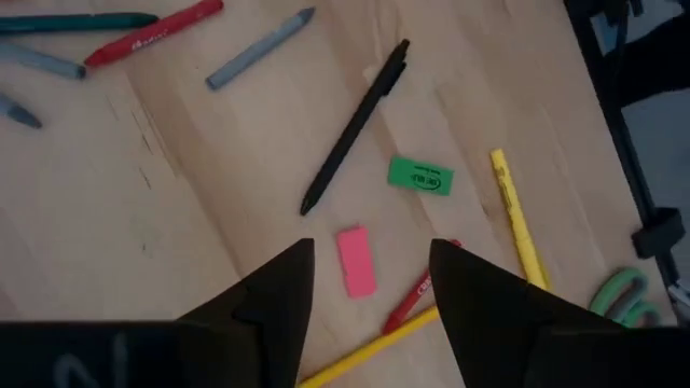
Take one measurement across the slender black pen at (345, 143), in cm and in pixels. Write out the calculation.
Actual size ≈ 14.6 cm
Edge pixels: (301, 215), (409, 42)
Size in the image = √((409 - 301)² + (215 - 42)²) = 204 px
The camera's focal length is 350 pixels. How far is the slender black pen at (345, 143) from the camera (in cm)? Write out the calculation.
Distance = focal length · actual size / size in the image = 350 · 14.6 / 204 = 25.0 cm
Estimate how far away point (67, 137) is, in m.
0.200
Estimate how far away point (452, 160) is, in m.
0.270
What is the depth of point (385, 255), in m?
0.255
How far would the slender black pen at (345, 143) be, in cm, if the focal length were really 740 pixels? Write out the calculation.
Distance = focal length · actual size / size in the image = 740 · 14.6 / 204 = 53.0 cm
